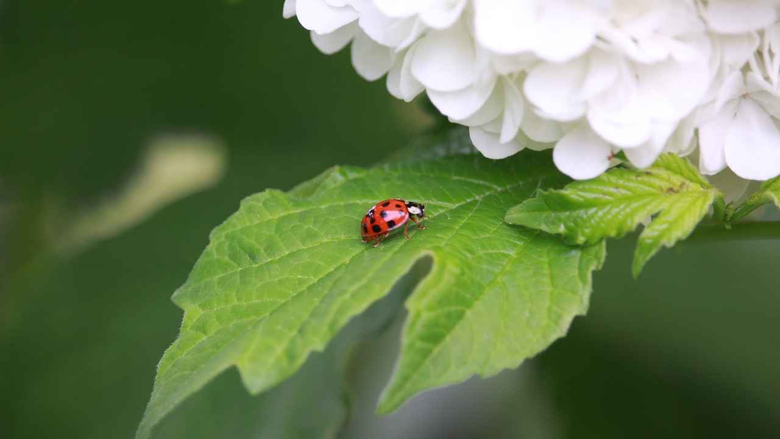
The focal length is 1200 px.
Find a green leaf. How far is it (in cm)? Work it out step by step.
Pixel: (343, 274)
Edge pixels: (183, 321), (601, 247)
Apparent size = √((601 - 183)² + (321 - 247)²) = 424 px
True size ≈ 4.2 cm
Depth = focal length × true size / apparent size = 1200 × 4.2 / 424 = 11.9 cm
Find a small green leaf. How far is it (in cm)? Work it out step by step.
Pixel: (624, 207)
Edge pixels: (506, 219), (721, 196)
Apparent size = √((721 - 506)² + (219 - 196)²) = 216 px
True size ≈ 2.1 cm
Depth = focal length × true size / apparent size = 1200 × 2.1 / 216 = 11.7 cm
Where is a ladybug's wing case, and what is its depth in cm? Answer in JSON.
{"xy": [384, 219], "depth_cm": 12.6}
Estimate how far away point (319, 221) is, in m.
0.132
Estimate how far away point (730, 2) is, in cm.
11.3
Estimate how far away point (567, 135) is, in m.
0.119
